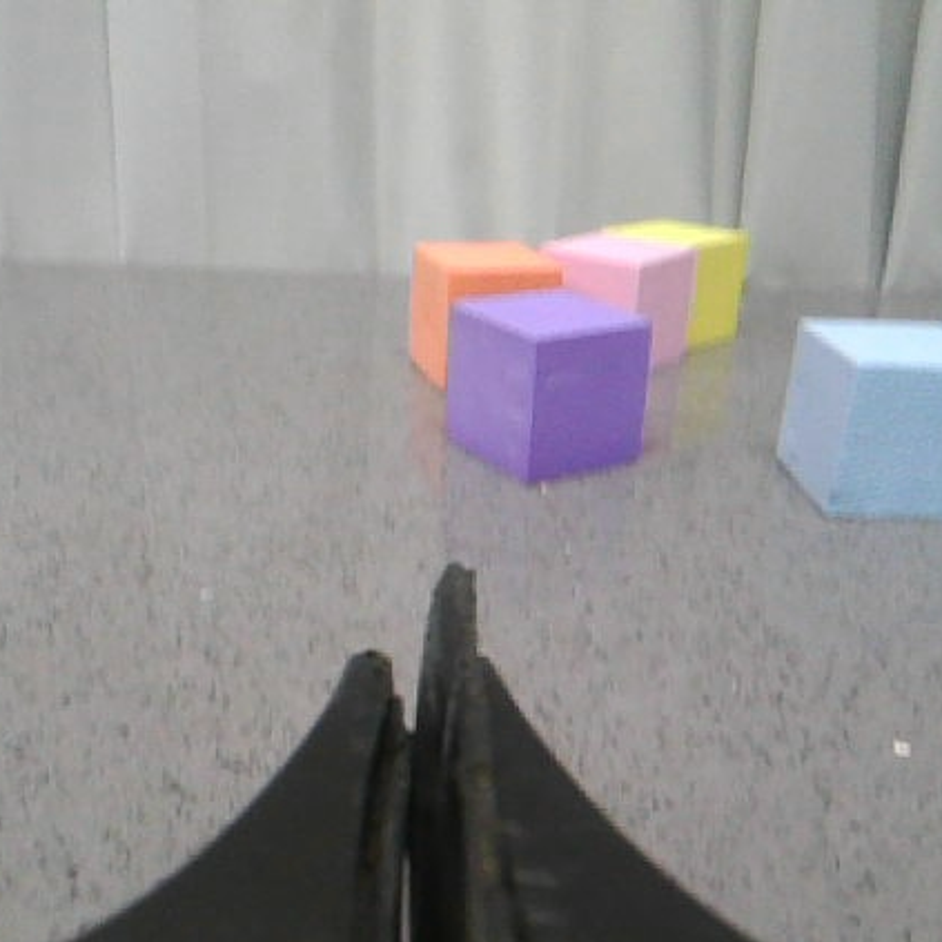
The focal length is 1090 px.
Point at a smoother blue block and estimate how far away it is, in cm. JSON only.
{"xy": [898, 401], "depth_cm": 39.6}
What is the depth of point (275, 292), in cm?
73.0
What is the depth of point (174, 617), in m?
0.325
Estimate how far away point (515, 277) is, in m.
0.522
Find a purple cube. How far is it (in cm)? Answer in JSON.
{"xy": [546, 401], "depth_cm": 42.1}
